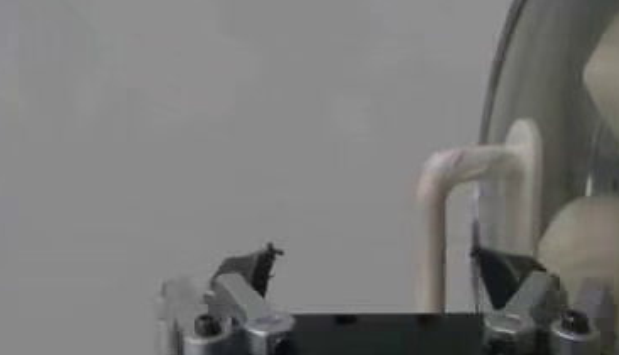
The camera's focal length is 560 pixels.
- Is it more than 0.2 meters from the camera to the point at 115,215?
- yes
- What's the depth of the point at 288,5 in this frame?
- 0.592 meters
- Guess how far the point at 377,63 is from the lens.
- 0.590 meters
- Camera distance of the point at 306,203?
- 0.568 meters
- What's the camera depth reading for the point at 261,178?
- 0.567 meters
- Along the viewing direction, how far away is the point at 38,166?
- 0.537 meters
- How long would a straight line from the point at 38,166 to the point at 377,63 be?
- 0.350 meters
